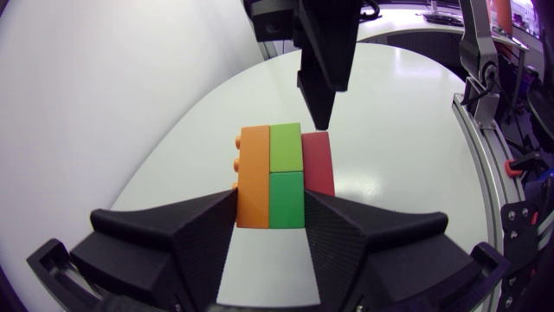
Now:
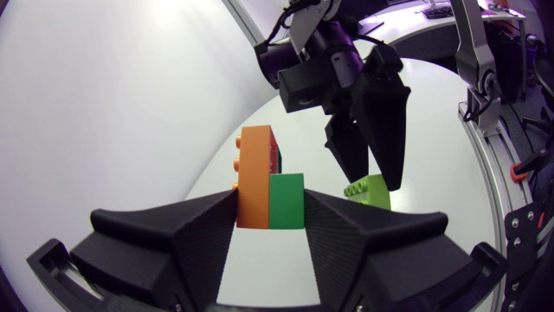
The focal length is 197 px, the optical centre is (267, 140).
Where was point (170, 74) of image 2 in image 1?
[154, 24]
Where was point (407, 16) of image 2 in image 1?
[407, 16]
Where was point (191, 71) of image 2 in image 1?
[176, 25]
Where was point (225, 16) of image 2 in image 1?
out of view
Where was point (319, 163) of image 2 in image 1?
hidden
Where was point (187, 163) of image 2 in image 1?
[155, 119]
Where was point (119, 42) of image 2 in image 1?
out of view
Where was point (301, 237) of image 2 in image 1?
hidden
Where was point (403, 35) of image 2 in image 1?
[399, 30]
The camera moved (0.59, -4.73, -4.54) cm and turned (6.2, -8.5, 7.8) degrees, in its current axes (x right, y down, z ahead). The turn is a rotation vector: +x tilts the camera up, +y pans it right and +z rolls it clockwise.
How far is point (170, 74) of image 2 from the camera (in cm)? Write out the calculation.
In image 1: (154, 24)
Lens distortion: too large to triangulate
Depth ≈ 72.9 cm
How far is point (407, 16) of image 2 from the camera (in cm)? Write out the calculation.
In image 1: (407, 16)
Lens distortion: too large to triangulate
Depth ≈ 95.7 cm
